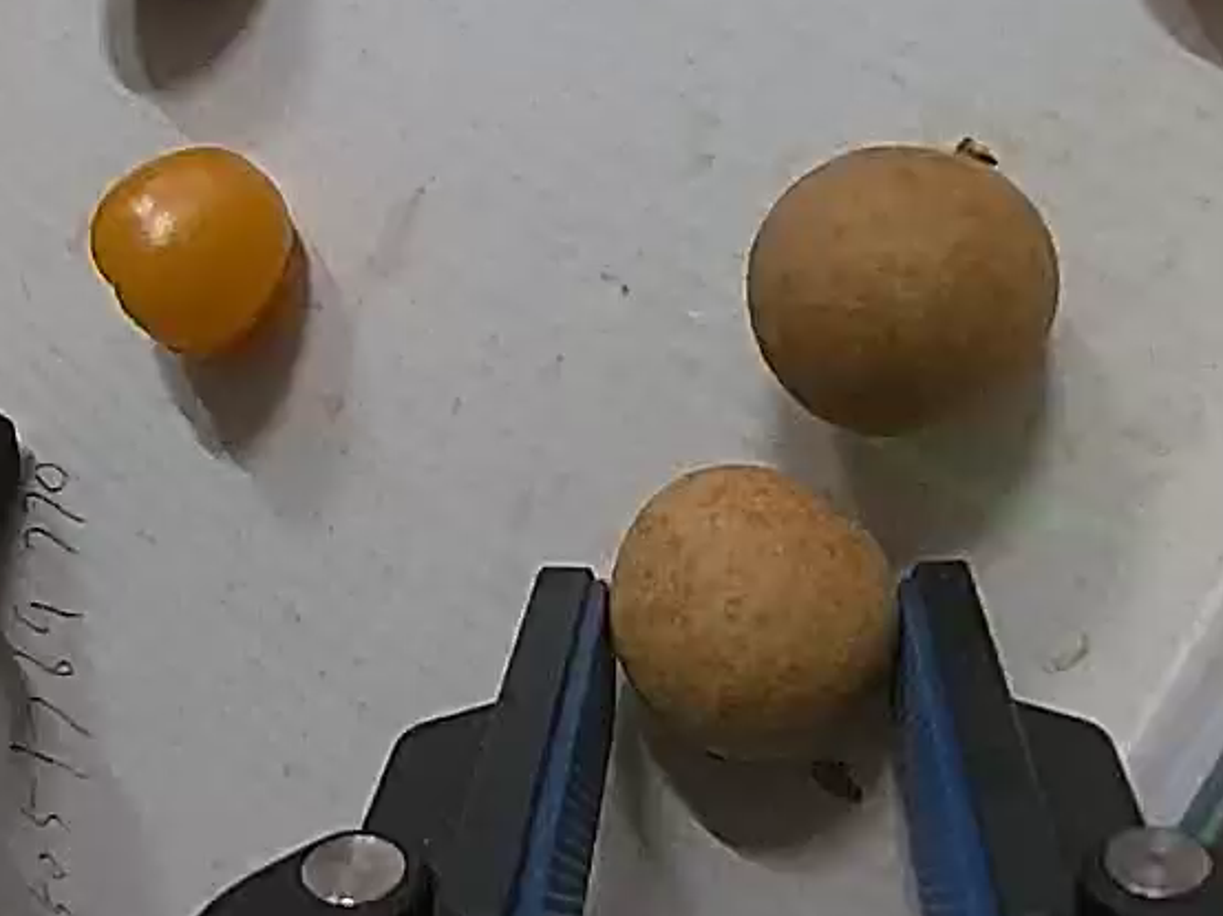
If a cursor moved straight across the picture from right to left, would it pass the orange seen at (x=195, y=243) before the tan rough-skinned round fruit seen at (x=906, y=283)?
no
Starting at the tan rough-skinned round fruit seen at (x=906, y=283) and applying the offset to the orange seen at (x=195, y=243) twice, on which side of the orange seen at (x=195, y=243) do you land, right or left?
left
